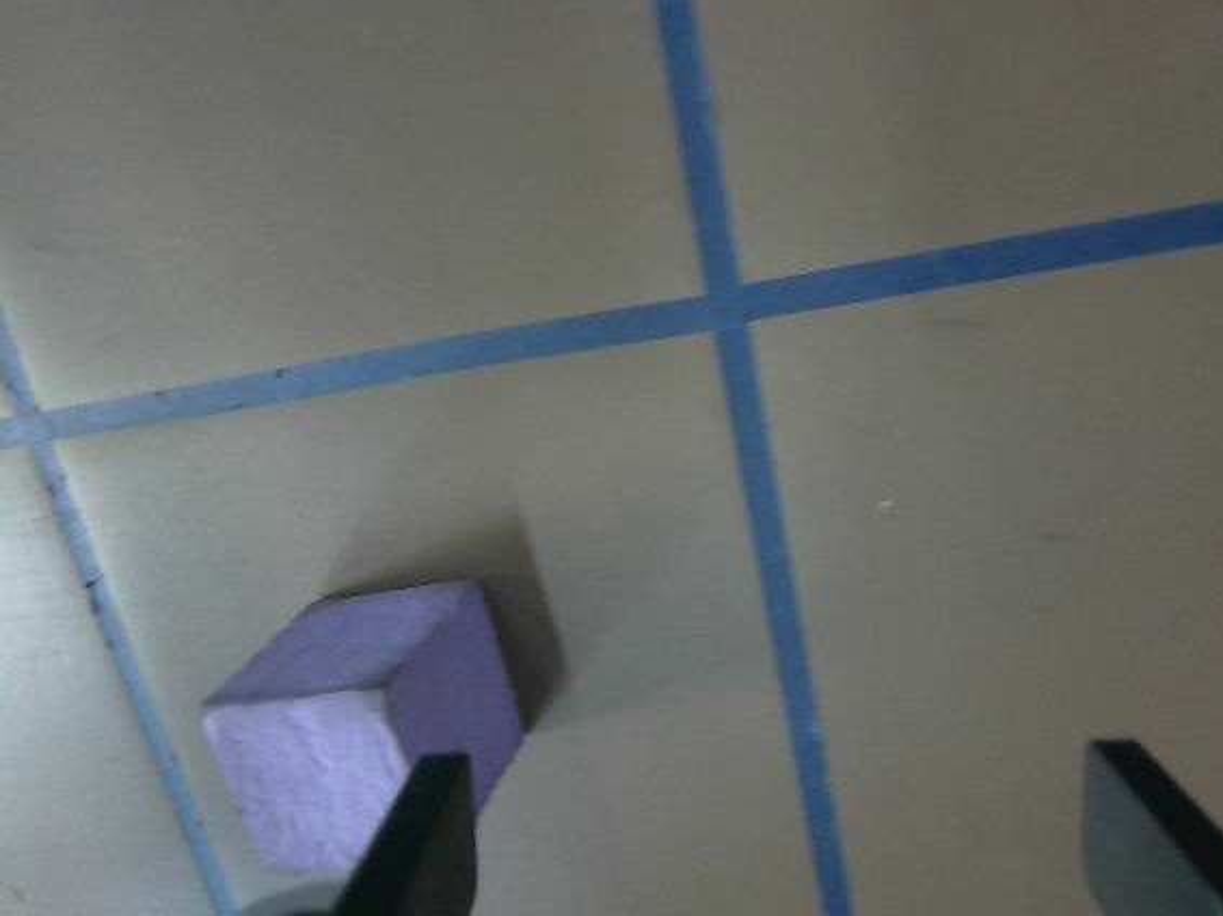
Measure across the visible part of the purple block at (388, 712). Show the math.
Real size ≈ 7.9 cm
Edge pixels: (228, 780), (502, 664)
Size in the image = sqrt((502 - 228)^2 + (780 - 664)^2) = 298 px
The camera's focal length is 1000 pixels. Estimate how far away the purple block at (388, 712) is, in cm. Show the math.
Distance from the camera = focal length * real size / size in the image = 1000 * 7.9 / 298 = 26.5 cm
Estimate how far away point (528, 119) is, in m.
0.257
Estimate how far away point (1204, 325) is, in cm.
23.6
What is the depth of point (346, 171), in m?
0.272
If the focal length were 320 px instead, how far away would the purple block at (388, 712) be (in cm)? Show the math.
Distance from the camera = focal length * real size / size in the image = 320 * 7.9 / 298 = 8.5 cm
